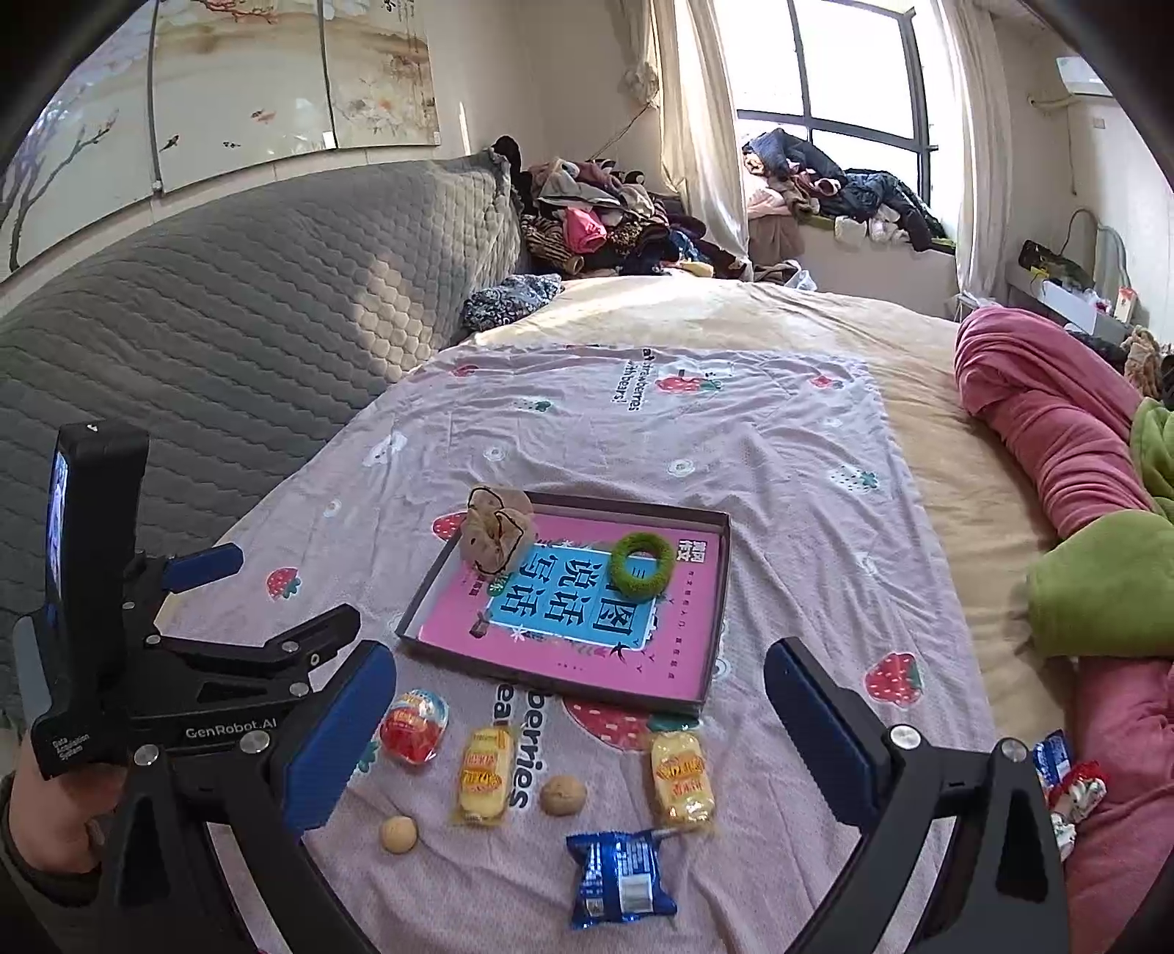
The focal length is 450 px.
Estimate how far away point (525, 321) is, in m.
1.210
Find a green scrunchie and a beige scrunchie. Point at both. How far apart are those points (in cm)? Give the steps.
Green scrunchie: pixel (654, 544), depth ≈ 48.1 cm
Beige scrunchie: pixel (499, 521), depth ≈ 50.2 cm
Gap across the image ≈ 17.2 cm
Depth gap = 50.2 − 48.1 = 2.1 cm
Total distance = √(gap across the image² + depth gap²) = √(17.2² + 2.1²) = 17.3 cm
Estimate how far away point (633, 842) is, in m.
0.252
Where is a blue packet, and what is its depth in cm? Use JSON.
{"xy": [621, 869], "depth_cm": 23.5}
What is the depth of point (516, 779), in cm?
32.0
